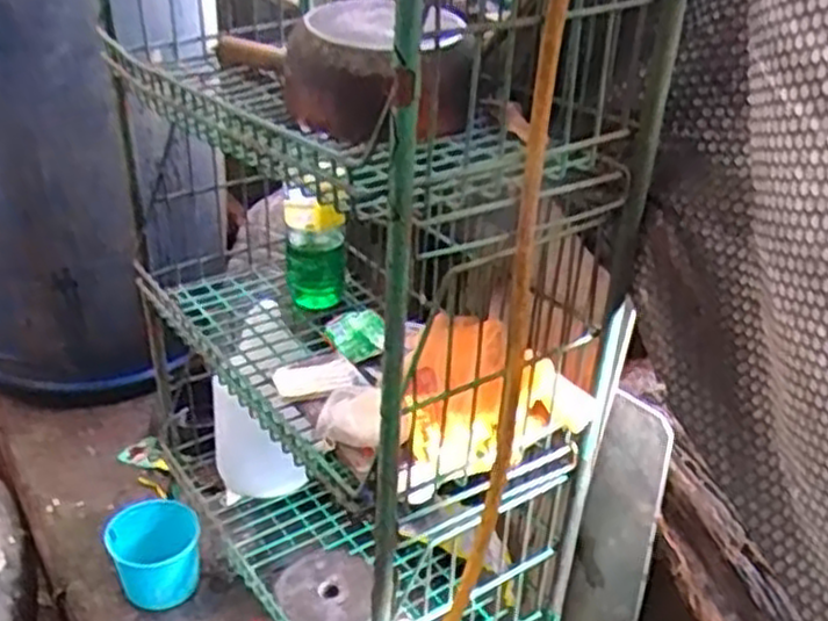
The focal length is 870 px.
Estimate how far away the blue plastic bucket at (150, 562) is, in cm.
126.6
